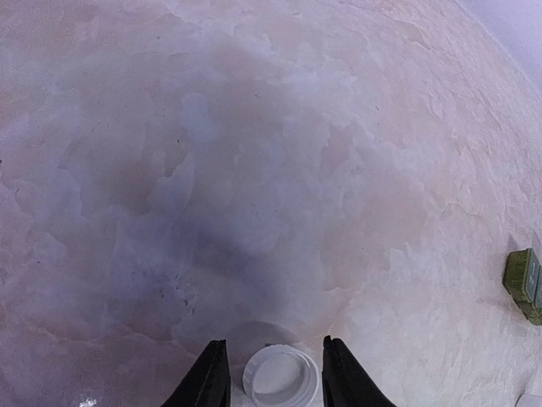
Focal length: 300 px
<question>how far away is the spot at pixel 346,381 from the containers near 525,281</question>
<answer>About 209 millimeters.</answer>
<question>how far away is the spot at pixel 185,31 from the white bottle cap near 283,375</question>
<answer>About 171 millimeters.</answer>
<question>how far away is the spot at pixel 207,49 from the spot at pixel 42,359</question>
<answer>About 159 millimeters.</answer>
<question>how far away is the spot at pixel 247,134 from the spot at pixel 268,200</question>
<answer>About 32 millimeters.</answer>
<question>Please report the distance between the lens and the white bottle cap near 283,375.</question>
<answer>About 114 millimeters from the camera.</answer>
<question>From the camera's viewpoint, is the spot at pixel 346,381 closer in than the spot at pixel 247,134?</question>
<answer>yes</answer>
